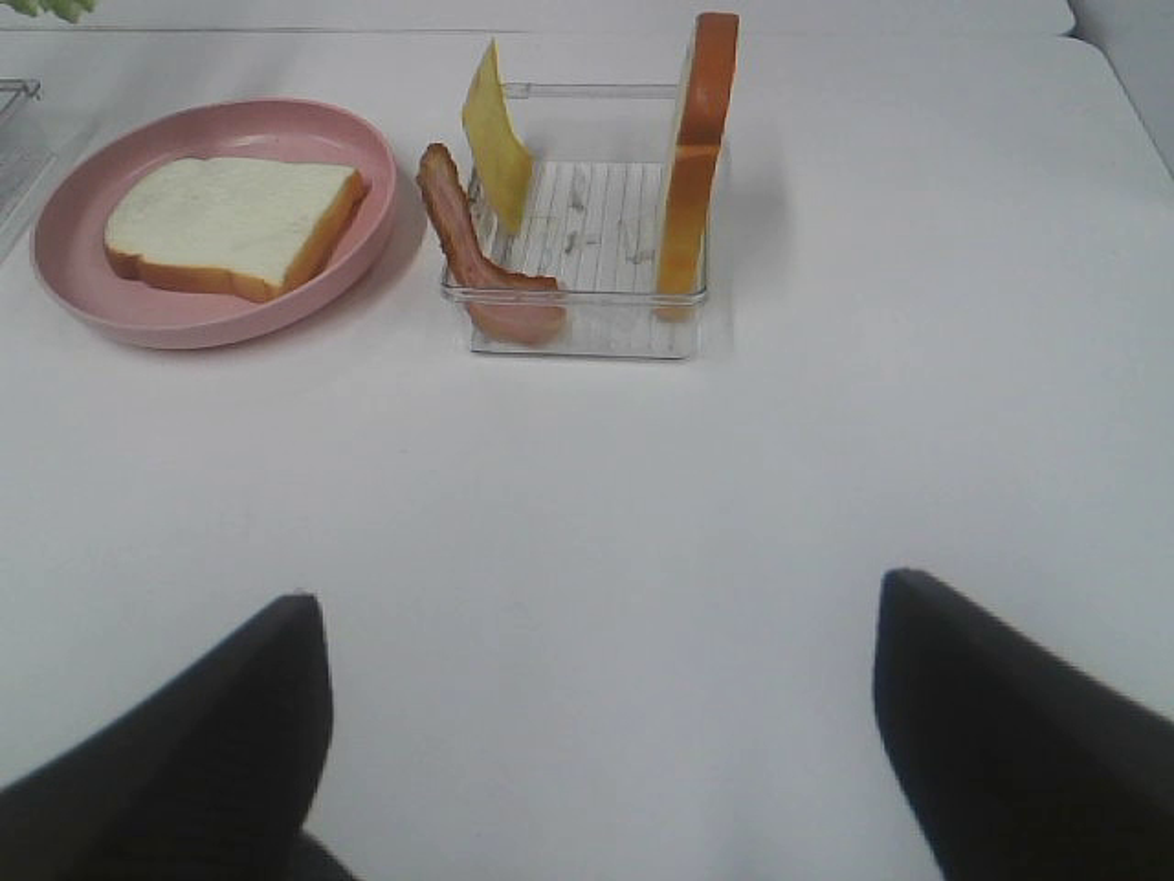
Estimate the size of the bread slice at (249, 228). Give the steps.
Actual size ≈ 13.1 cm
Opposite edges: (109, 218), (340, 236)
Size in the image = √((340 − 109)² + (236 − 218)²) = 232 px
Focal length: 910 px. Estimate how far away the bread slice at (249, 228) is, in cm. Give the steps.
Depth = focal length × actual size / size in the image = 910 × 13.1 / 232 = 51.4 cm
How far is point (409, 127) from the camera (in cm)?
62.4
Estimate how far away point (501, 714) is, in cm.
35.8
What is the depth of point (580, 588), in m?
0.392
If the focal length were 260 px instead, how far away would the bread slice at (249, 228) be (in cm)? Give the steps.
Depth = focal length × actual size / size in the image = 260 × 13.1 / 232 = 14.7 cm
